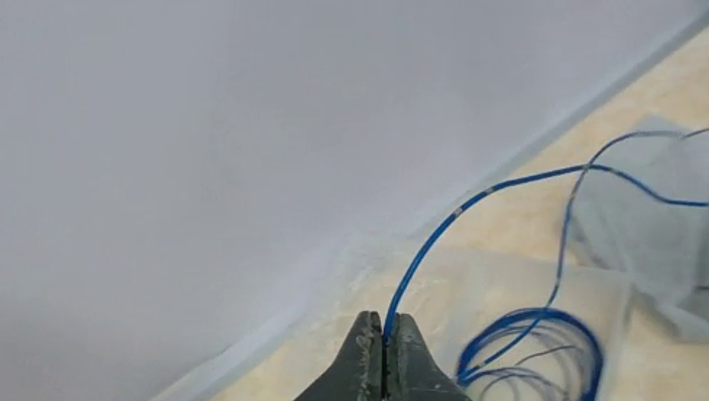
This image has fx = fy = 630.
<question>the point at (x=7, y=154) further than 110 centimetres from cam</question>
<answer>nope</answer>
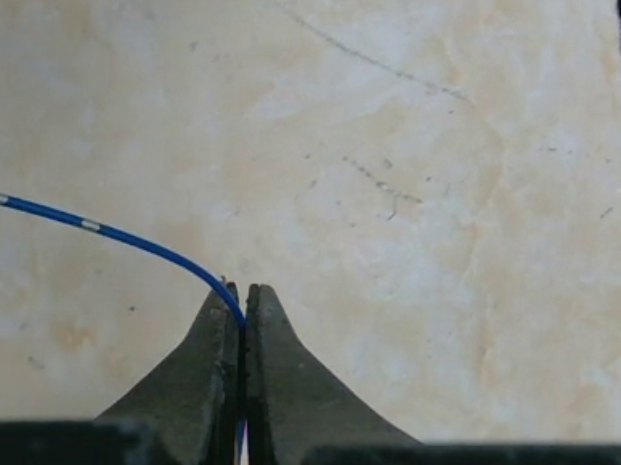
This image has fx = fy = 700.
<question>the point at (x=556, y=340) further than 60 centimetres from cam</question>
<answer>nope</answer>
